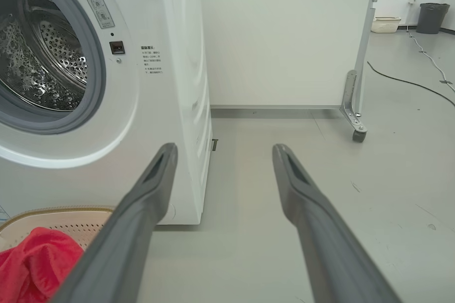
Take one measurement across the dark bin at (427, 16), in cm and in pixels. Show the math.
Physical size ≈ 21.3 cm
Opposite edges: (419, 15), (442, 20)
Size in pixels = sqrt((442 - 419)^2 + (20 - 15)^2) = 24 px
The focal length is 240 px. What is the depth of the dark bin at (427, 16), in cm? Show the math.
Depth = focal length * physical size / size in pixels = 240 * 21.3 / 24 = 213.0 cm
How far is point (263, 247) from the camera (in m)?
0.571
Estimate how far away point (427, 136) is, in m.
0.912
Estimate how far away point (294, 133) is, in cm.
98.8
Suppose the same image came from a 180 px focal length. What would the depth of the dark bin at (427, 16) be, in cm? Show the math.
Depth = focal length * physical size / size in pixels = 180 * 21.3 / 24 = 159.8 cm
